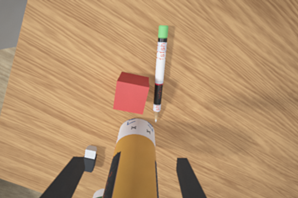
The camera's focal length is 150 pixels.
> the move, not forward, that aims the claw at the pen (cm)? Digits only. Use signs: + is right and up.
[+2.7, +5.3]
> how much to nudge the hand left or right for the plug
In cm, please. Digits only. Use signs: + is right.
-7.9
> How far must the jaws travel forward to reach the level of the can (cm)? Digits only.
3.7
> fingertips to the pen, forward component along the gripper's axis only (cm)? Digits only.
9.8
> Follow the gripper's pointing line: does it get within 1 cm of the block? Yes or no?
No
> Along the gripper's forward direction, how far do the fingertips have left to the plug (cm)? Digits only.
11.9
